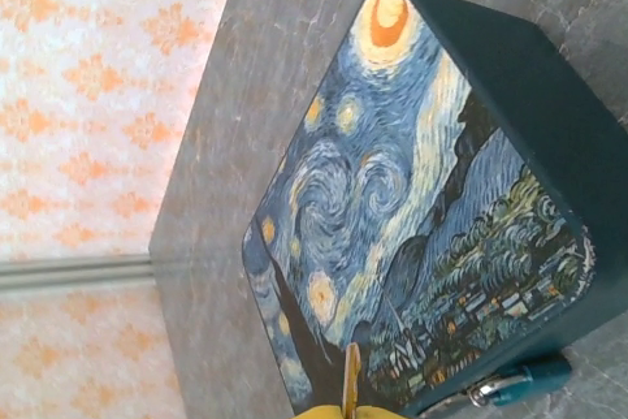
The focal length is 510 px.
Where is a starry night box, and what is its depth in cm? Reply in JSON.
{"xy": [462, 214], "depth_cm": 15.0}
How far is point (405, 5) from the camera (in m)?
0.164
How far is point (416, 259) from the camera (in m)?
0.168
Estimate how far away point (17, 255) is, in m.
0.703
